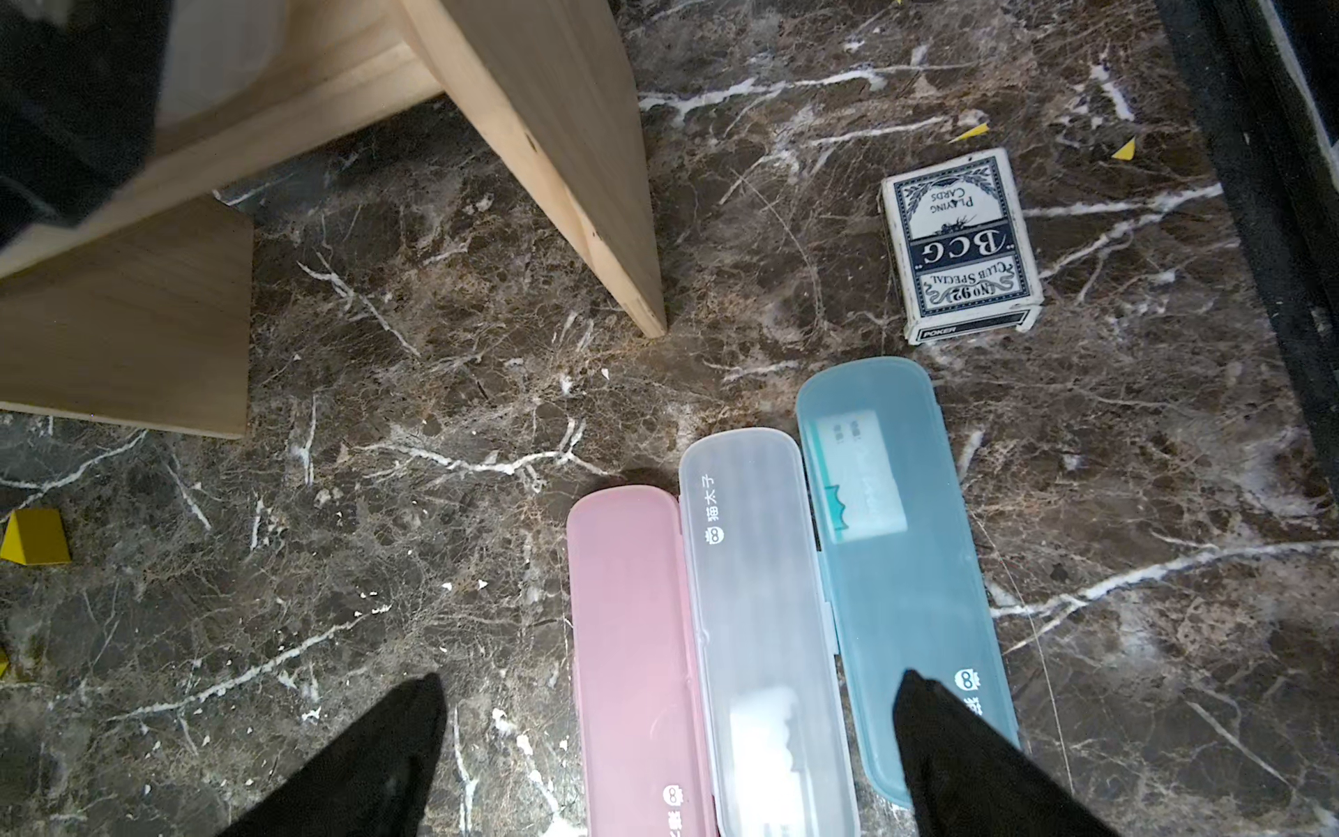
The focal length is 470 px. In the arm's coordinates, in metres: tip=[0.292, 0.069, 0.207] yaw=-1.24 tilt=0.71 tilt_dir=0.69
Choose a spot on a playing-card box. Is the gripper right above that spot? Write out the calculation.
Playing-card box: pixel (955, 243)
Going straight down, the gripper lands at: (758, 589)
Error right in the picture ≈ 0.117 m
Error up in the picture ≈ 0.180 m
Picture right, in the arm's axes = (cos(yaw), sin(yaw)) = (cos(-1.24), sin(-1.24)) = (0.325, -0.946)
Picture up, in the arm's axes = (-sin(yaw), cos(yaw)) = (0.946, 0.325)
Move = error right · picture right + error up · picture up = 0.117 · (0.325, -0.946) + 0.180 · (0.946, 0.325) = (0.208, -0.052) m
Goal = tip + move = (0.292, 0.069) + (0.208, -0.052) = (0.500, 0.017) m
Distance to move = √(0.208² + (-0.052)²) = 0.214 m
Lined up (within 0.02 m)? 0.214 ≥ 0.02, so no
